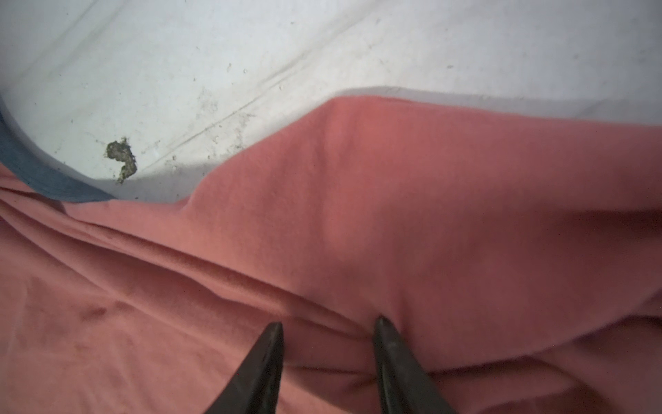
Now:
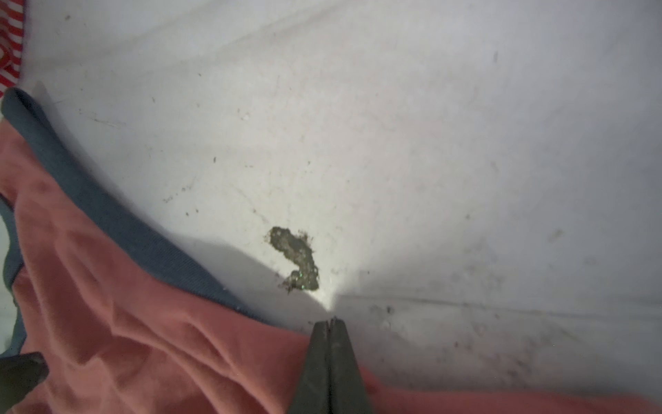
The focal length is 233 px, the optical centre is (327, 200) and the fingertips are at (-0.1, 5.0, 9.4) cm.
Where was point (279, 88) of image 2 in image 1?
[100, 61]
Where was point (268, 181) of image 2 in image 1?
[101, 116]
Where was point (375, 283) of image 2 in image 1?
[164, 145]
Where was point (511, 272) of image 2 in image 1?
[219, 96]
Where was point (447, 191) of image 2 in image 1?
[183, 71]
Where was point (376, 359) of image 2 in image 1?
[175, 197]
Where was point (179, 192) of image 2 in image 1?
[54, 154]
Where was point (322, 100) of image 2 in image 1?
[121, 56]
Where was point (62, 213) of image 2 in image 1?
out of view
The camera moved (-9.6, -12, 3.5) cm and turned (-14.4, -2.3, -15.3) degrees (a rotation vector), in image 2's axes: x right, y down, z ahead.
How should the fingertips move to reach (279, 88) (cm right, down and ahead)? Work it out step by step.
In image 1: (100, 61)
Lens distortion: small
With the camera's turn undone = (100, 61) rotated by (14.4, 2.3, 15.3) degrees = (125, -99)
Disparity in y = -99 − 88 = -187 px
Pixels from centre = -99 − 200 = -299 px
Depth = (focal length × move down − pixels from centre × move ahead) / disparity = (233 × (-12) − (-299) × 3.5) / (-187) = (-2796 − (-1046.5)) / (-187) = -1749.5 / (-187) = 9.4 cm
Right of the camera ≈ -1.9 cm
Down from the camera ≈ -4.2 cm
Offset = (right, down, depth) − fingertips = (-1.9, -4.2, 9.4) − (-0.1, 5.0, 9.4) = (-1.8, -9.2, 0.0) cm
Between the fingers? no
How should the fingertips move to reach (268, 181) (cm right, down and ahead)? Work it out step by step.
In image 1: (101, 116)
Lens distortion: small
With the camera's turn undone = (101, 116) rotated by (14.4, 2.3, 15.3) degrees = (124, -20)
Disparity in y = -20 − 181 = -201 px
Pixels from centre = -20 − 200 = -220 px
Depth = (focal length × move down − pixels from centre × move ahead) / disparity = (233 × (-12) − (-220) × 3.5) / (-201) = (-2796 − (-770)) / (-201) = -2026 / (-201) = 10.1 cm
Right of the camera = (x − centre x) × depth / focal length = (268 − 327) × 10.1 / 233 = -2.6 cm
Down from the camera = (y − centre y) × depth / focal length = (181 − 200) × 10.1 / 233 = -0.8 cm
Offset = (right, down, depth) − fingertips = (-2.6, -0.8, 10.1) − (-0.1, 5.0, 9.4) = (-2.5, -5.8, 0.7) cm
Between the fingers? no
